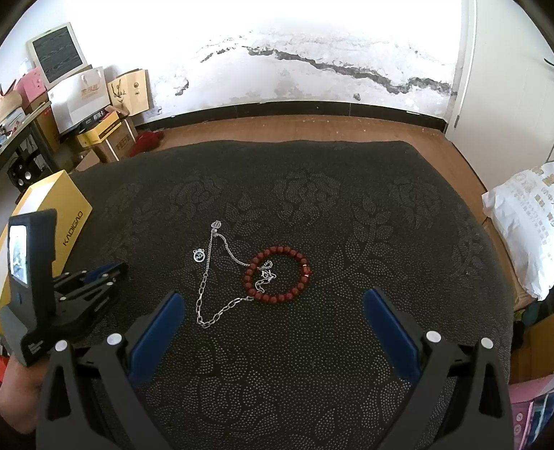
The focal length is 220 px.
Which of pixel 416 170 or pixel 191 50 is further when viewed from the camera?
pixel 191 50

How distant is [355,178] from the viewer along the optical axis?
1.010ft

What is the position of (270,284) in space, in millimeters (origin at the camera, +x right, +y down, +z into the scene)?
(-7, 60, 218)

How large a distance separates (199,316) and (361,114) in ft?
5.213

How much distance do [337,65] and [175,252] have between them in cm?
144.7

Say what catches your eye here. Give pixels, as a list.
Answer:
- chain (201, 288)
- white bag (526, 224)
- bracelet (277, 275)

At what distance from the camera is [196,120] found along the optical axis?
4.835 feet

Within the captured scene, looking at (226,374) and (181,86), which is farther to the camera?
(181,86)

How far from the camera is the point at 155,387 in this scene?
15.0 centimetres

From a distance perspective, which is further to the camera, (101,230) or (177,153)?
(177,153)

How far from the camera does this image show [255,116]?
1.442 meters

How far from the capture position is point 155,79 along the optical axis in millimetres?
1174

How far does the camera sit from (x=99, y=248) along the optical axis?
0.265 meters

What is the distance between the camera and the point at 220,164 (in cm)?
35.2

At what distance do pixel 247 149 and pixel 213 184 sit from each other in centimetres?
10.0

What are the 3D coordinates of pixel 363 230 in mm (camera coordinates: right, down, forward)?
(103, 6, 249)

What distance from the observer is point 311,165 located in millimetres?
330

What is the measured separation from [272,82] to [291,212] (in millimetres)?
1341
